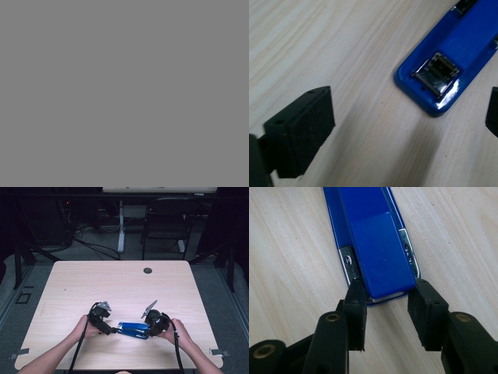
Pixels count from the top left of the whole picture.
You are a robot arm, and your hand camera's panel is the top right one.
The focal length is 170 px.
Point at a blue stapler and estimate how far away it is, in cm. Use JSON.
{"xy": [462, 50], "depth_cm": 11.9}
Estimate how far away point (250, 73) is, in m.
0.11
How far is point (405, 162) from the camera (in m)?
0.12
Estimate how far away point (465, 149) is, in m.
0.13
